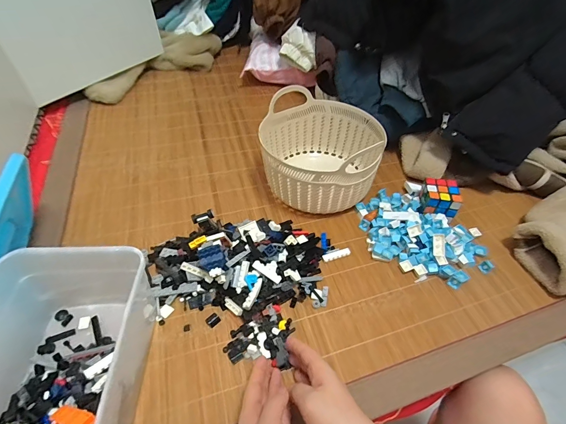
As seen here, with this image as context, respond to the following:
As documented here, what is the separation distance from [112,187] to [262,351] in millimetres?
430

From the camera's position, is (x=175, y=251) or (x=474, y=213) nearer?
(x=175, y=251)

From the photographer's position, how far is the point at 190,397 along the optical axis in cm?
40.2

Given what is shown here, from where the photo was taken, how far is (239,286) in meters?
0.48

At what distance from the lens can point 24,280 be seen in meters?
0.42

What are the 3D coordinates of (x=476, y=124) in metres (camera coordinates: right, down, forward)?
(0.368, -0.167, 0.569)

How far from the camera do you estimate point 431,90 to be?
1.995 ft

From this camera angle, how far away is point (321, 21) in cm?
75.4

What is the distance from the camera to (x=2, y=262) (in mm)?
389

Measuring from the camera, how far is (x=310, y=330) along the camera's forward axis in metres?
0.45

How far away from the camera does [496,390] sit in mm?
395

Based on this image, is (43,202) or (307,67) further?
(307,67)

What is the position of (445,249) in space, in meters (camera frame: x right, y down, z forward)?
(0.276, 0.064, 0.512)

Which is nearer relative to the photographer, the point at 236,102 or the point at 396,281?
the point at 396,281

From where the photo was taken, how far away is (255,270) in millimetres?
494

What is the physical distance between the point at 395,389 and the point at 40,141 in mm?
819

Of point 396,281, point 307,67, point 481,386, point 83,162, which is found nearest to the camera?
point 481,386

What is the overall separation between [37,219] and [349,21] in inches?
27.51

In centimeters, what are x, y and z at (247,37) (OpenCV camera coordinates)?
(-10.9, -57.0, 106.4)

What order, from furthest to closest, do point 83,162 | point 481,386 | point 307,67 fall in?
point 307,67
point 83,162
point 481,386

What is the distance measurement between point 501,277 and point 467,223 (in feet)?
0.43

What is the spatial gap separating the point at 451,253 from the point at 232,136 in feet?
1.75

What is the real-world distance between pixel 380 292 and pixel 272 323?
0.567ft
